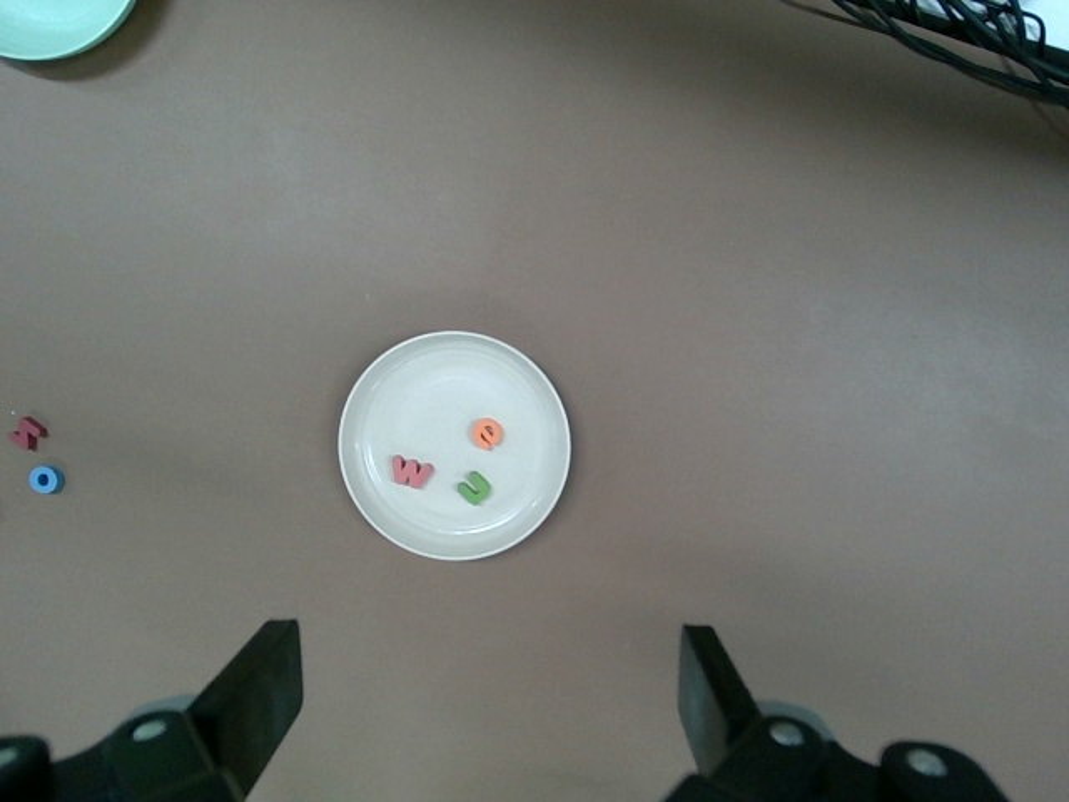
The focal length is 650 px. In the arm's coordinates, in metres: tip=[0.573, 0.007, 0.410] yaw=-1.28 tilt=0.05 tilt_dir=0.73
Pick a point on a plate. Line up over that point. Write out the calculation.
Plate: pixel (413, 408)
Going straight down, the gripper lands at: (532, 439)
Gap right in the picture ~ -0.104 m
Gap up in the picture ~ 0.029 m
Picture right, in the arm's axes = (cos(yaw), sin(yaw)) = (cos(-1.28), sin(-1.28)) = (0.287, -0.958)
Picture up, in the arm's axes = (-sin(yaw), cos(yaw)) = (0.958, 0.287)
Move = gap right * picture right + gap up * picture up = -0.104 * (0.287, -0.958) + 0.029 * (0.958, 0.287) = (-0.002, 0.108) m
Goal = tip + move = (0.573, 0.007) + (-0.002, 0.108) = (0.571, 0.115) m
Length of the move = sqrt((-0.002)**2 + 0.108**2) = 0.108 m
Lined up to begin with (within 0.02 m)? 0.108 >= 0.02, so no
